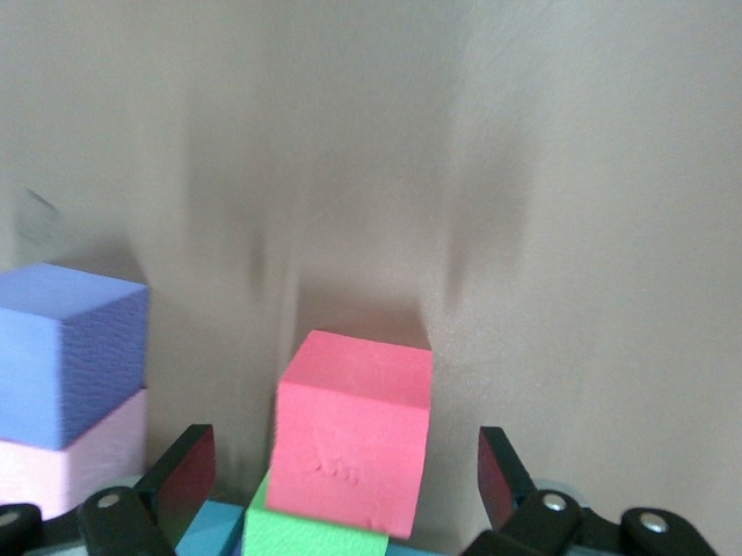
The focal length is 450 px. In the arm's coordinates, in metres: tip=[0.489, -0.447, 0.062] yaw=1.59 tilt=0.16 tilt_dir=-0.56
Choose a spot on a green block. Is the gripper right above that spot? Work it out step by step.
Green block: at (274, 533)
Going straight down, the gripper lands at: (350, 436)
Gap right in the picture ≈ -0.033 m
Gap up in the picture ≈ -0.044 m
Picture right, in the arm's axes = (cos(yaw), sin(yaw)) = (cos(1.59), sin(1.59)) = (-0.019, 1.000)
Picture up, in the arm's axes = (-sin(yaw), cos(yaw)) = (-1.000, -0.019)
Move = gap right · picture right + gap up · picture up = -0.033 · (-0.019, 1.000) + (-0.044) · (-1.000, -0.019) = (0.045, -0.032) m
New position = tip + move = (0.489, -0.447) + (0.045, -0.032) = (0.534, -0.479) m
Distance to move = √(0.045² + (-0.032)²) = 0.055 m
Lined up (within 0.02 m)? 0.055 ≥ 0.02, so no
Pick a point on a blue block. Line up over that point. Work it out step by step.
Blue block: at (73, 324)
Going straight down, the gripper lands at: (350, 436)
Gap right in the picture ≈ -0.115 m
Gap up in the picture ≈ 0.042 m
Picture right, in the arm's axes = (cos(yaw), sin(yaw)) = (cos(1.59), sin(1.59)) = (-0.019, 1.000)
Picture up, in the arm's axes = (-sin(yaw), cos(yaw)) = (-1.000, -0.019)
Move = gap right · picture right + gap up · picture up = -0.115 · (-0.019, 1.000) + 0.042 · (-1.000, -0.019) = (-0.040, -0.116) m
New position = tip + move = (0.489, -0.447) + (-0.040, -0.116) = (0.449, -0.563) m
Distance to move = √((-0.040)² + (-0.116)²) = 0.123 m
Lined up before the move (within 0.02 m)? 0.123 ≥ 0.02, so no
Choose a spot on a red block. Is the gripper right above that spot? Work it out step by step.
Red block: at (354, 396)
Going straight down, the gripper lands at: (350, 436)
Gap right in the picture ≈ 0.001 m
Gap up in the picture ≈ 0.017 m
Picture right, in the arm's axes = (cos(yaw), sin(yaw)) = (cos(1.59), sin(1.59)) = (-0.019, 1.000)
Picture up, in the arm's axes = (-sin(yaw), cos(yaw)) = (-1.000, -0.019)
Move = gap right · picture right + gap up · picture up = 0.001 · (-0.019, 1.000) + 0.017 · (-1.000, -0.019) = (-0.017, 0.001) m
New position = tip + move = (0.489, -0.447) + (-0.017, 0.001) = (0.472, -0.446) m
Distance to move = √((-0.017)² + 0.001²) = 0.017 m
Lined up (within 0.02 m)? 0.017 < 0.02, so yes
